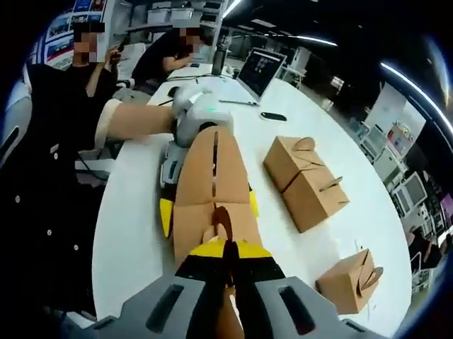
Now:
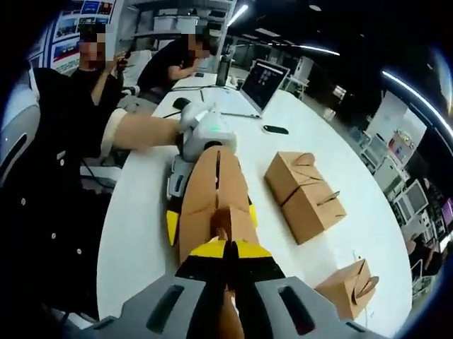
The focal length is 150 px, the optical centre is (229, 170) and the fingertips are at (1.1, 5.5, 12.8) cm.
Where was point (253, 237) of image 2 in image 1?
[254, 232]
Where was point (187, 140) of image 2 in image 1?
[181, 123]
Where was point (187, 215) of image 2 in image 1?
[182, 206]
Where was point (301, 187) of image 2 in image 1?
[302, 172]
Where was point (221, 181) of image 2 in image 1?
[219, 168]
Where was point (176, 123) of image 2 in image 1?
[171, 109]
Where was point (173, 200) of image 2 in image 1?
[166, 188]
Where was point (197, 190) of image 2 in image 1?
[192, 179]
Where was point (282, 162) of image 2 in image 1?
[281, 147]
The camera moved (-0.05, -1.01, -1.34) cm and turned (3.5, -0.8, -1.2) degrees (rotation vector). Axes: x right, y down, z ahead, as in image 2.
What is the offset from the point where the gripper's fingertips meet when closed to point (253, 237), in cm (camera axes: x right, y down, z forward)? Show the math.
In image 1: (254, 232)
Lens distortion: small
Without the rotation = (254, 232) rotated by (-3.5, 0.8, 1.2) degrees = (255, 244)
Shift in y = 244 - 237 = 7 px, too small to triangulate
Depth by eye ~ 13.2 cm
Right of the camera ~ 2.2 cm
Down from the camera ~ 6.4 cm
From the fingertips = (right, down, depth) - fingertips = (2.2, 6.4, 13.2) - (1.1, 5.5, 12.8) = (1.1, 0.9, 0.4) cm
Between the fingers? yes
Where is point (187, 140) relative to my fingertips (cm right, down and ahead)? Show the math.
In image 1: (181, 123)
Lens distortion: small
Without the rotation = (181, 123) rotated by (-3.5, 0.8, 1.2) degrees = (185, 132)
Shift in y = 132 - 140 = -8 px, too small to triangulate
Depth by eye ~ 19.2 cm
Right of the camera ~ -5.6 cm
Down from the camera ~ -3.9 cm
From the fingertips = (right, down, depth) - fingertips = (-5.6, -3.9, 19.2) - (1.1, 5.5, 12.8) = (-6.7, -9.4, 6.4) cm
Between the fingers? no
